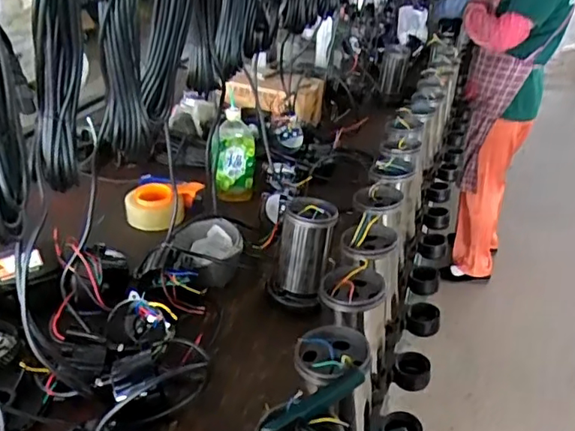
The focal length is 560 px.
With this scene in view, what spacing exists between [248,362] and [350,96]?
108.5 cm

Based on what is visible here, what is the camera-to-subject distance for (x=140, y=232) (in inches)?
45.78

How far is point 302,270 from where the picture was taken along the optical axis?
92.9 centimetres

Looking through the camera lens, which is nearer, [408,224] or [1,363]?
[1,363]

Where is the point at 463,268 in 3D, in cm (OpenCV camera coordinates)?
(74.5, 22.7, 232.5)

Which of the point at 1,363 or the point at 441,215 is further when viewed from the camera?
the point at 441,215

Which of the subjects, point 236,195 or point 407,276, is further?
point 236,195

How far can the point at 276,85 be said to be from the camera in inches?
65.35

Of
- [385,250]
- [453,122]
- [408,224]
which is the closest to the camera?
[385,250]

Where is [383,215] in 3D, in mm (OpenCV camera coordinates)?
(162, 1, 938)

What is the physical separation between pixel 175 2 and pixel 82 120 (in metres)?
0.723

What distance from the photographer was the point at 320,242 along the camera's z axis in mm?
911

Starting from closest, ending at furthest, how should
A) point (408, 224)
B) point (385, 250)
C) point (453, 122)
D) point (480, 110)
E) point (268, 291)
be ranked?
point (385, 250), point (268, 291), point (408, 224), point (453, 122), point (480, 110)

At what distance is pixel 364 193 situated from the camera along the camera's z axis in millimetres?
986

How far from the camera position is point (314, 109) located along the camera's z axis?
1.551 meters

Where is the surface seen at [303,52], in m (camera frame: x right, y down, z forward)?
(0.067, -0.655, 2.294)

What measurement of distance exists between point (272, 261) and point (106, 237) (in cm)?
37.0

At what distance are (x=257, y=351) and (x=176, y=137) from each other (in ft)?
2.435

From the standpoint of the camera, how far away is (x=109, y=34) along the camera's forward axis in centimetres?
72.9

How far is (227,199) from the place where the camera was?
4.191 feet

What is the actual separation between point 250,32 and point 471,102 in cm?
122.0

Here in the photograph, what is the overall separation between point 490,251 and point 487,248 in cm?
6.5

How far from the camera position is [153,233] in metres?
1.150
